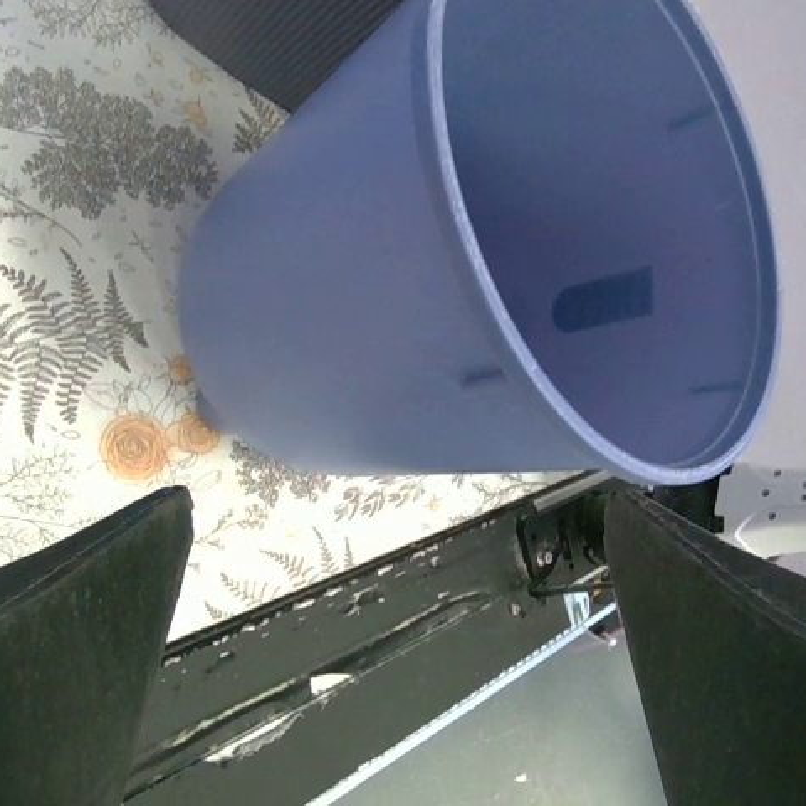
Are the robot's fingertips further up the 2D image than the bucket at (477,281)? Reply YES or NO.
NO
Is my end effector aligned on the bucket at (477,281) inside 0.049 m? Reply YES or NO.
YES
